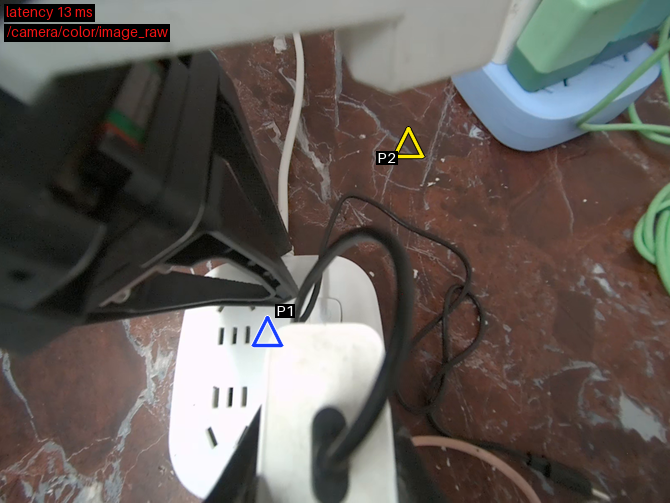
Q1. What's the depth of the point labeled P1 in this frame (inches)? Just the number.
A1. 5.2

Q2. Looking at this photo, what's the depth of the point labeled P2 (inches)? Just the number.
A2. 8.1

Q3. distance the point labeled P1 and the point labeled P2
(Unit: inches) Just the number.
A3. 6.1

